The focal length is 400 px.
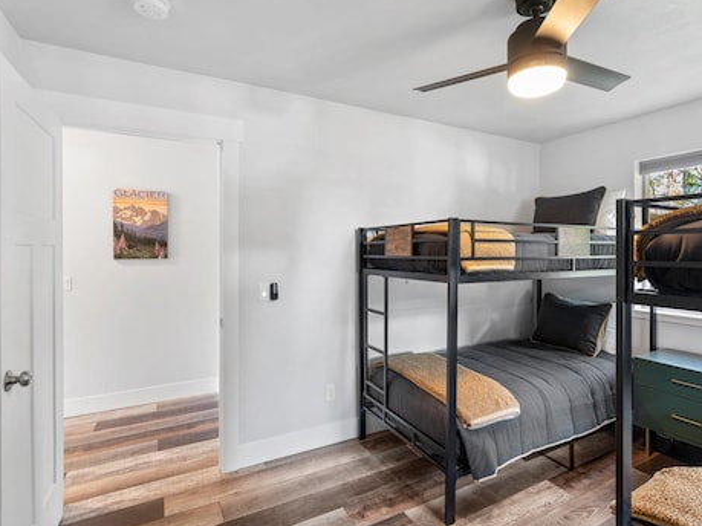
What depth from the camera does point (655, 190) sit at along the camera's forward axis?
9.69 ft

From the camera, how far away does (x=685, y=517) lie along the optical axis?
1.09 m

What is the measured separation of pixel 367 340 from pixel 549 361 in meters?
1.30

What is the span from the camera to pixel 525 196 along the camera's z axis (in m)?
3.72

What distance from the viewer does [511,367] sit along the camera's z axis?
2631 millimetres

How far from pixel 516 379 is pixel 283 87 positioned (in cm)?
234

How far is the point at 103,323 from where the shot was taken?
3546 mm

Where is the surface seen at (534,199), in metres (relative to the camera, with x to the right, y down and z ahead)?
(1.76, -0.60, 3.71)

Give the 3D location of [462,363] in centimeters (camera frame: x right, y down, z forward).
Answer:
(80, 72, 281)

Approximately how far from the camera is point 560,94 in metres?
2.57

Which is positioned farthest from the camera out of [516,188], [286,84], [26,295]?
[516,188]

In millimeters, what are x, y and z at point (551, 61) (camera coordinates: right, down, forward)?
(754, -751, 1463)

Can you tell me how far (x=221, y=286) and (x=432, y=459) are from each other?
1585 mm

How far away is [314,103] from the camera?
2792mm

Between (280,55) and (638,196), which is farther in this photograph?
(638,196)

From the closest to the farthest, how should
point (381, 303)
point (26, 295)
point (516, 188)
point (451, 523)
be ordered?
point (26, 295) → point (451, 523) → point (381, 303) → point (516, 188)

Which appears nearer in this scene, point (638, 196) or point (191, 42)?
point (191, 42)

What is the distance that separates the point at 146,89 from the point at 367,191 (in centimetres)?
147

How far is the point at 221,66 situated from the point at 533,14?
1654mm

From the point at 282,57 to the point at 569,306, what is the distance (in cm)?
272

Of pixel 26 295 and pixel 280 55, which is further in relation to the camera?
pixel 280 55

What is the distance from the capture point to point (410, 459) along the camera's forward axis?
2.61 m

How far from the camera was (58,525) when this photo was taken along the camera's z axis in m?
2.08
